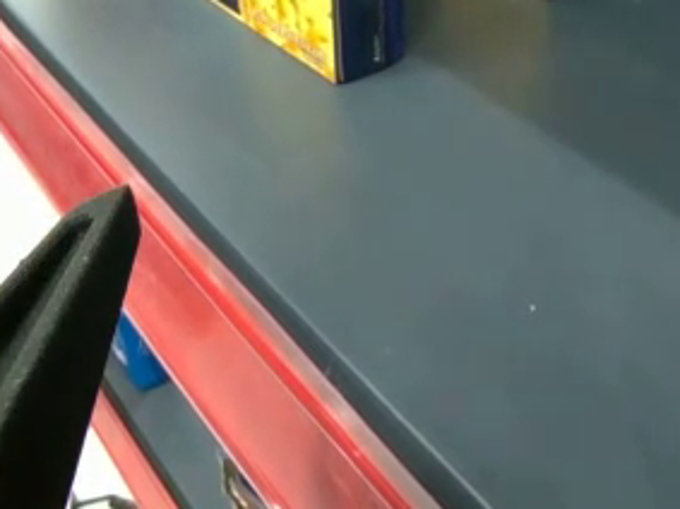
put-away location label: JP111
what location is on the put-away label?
the put-away location is JP111.
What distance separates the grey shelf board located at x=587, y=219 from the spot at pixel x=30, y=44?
about 23.5 cm
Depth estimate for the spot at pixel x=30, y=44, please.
about 33.1 cm
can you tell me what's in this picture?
a close, tilted view of a mostly empty grey shelf with a red front edge, part of a dark blue and yellow box at the top, a black gripper finger on the left, and a lower shelf with something blue on it.
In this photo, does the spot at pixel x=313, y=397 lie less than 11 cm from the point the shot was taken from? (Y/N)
N
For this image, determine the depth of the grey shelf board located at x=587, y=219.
about 23.9 cm
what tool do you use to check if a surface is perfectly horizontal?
a spirit level
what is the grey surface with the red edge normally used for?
holding and displaying items
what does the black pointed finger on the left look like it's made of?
rubber or plastic
